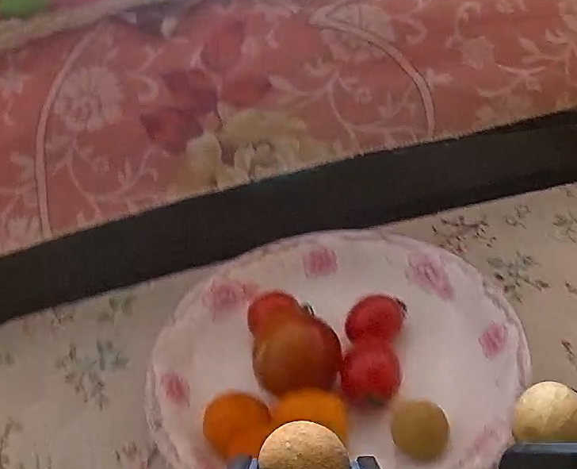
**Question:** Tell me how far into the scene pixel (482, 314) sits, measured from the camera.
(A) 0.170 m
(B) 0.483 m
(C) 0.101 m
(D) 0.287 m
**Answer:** D

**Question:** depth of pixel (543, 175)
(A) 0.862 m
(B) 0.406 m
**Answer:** B

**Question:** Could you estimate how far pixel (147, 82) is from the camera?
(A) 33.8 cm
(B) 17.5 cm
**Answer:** A

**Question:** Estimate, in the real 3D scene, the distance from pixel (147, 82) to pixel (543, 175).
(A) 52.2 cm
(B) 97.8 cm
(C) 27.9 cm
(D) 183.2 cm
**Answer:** C

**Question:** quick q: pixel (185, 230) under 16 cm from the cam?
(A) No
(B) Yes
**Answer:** A

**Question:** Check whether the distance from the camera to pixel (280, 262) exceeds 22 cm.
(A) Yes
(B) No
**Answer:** A

